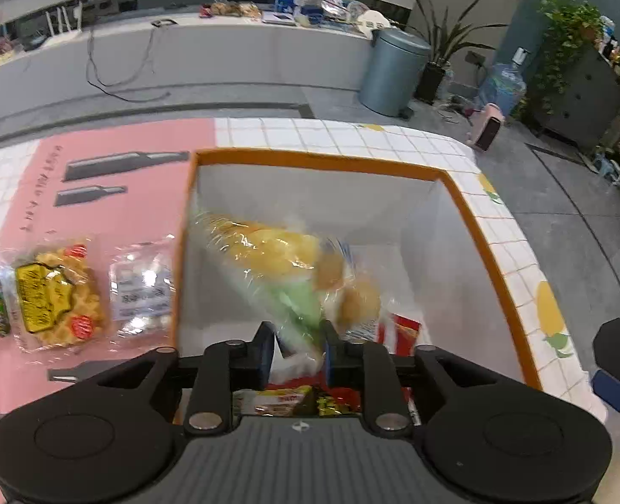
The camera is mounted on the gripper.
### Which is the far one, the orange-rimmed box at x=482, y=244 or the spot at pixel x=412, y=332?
the spot at pixel x=412, y=332

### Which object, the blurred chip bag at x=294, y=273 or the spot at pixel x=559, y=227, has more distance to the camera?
the spot at pixel x=559, y=227

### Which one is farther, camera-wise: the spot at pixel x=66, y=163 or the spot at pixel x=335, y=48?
the spot at pixel x=335, y=48

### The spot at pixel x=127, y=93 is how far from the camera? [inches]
43.5 inches

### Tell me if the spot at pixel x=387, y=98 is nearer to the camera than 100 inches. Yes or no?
yes

